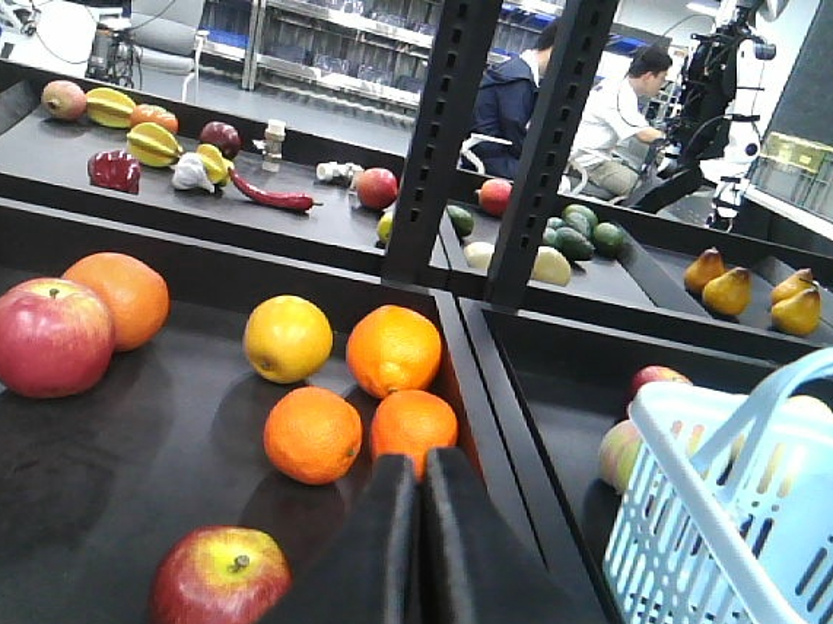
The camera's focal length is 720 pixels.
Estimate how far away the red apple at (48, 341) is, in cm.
57.4
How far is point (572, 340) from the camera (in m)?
0.861
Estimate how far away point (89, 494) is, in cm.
49.5
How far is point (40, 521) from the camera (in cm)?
46.2
